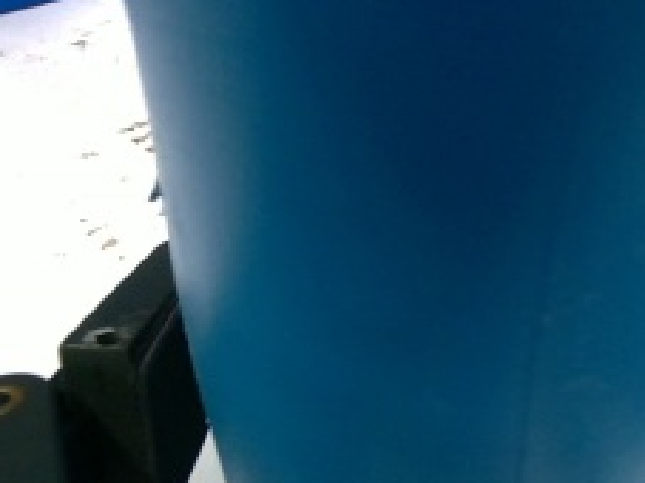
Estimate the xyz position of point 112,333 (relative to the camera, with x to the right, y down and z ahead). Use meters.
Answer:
(-0.024, 0.011, 0.073)

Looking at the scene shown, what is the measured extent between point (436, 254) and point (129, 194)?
209 millimetres

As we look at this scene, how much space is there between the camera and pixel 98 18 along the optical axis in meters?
0.393

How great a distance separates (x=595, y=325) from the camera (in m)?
0.047

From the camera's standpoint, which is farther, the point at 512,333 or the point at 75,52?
the point at 75,52

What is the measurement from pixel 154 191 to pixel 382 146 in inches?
8.00

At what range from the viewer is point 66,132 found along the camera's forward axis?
0.279 metres

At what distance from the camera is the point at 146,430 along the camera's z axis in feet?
0.239

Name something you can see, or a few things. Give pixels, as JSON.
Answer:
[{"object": "bottle", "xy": [464, 214]}]

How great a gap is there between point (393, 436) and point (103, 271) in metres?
0.168

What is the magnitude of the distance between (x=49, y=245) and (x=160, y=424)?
0.525 ft

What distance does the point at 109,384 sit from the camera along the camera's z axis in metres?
0.071

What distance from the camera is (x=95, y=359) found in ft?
0.231

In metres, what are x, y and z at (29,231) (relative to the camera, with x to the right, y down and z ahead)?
(-0.100, -0.004, 0.223)

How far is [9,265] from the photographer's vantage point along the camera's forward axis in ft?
0.690

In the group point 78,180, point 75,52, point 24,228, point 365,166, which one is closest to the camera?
point 365,166

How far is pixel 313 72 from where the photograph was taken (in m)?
0.050

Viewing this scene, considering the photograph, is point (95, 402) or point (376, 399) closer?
point (376, 399)
